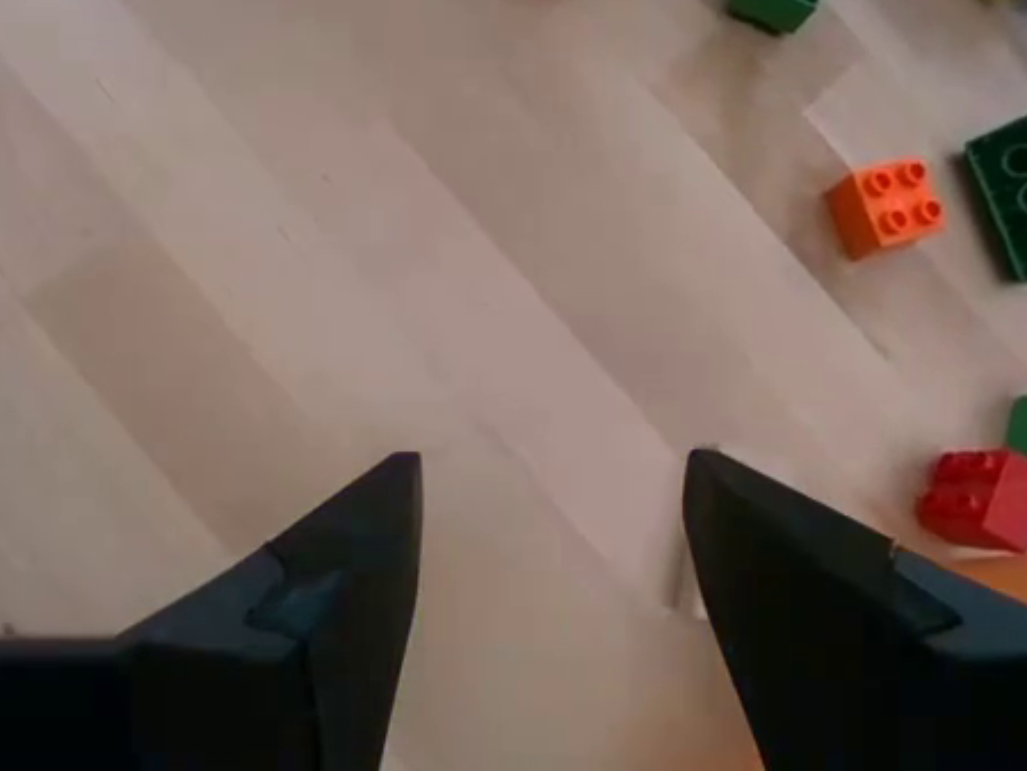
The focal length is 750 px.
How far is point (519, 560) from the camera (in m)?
0.262
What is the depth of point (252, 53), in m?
0.278
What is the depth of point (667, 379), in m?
0.282
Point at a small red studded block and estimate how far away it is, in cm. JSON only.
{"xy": [982, 505], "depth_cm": 26.2}
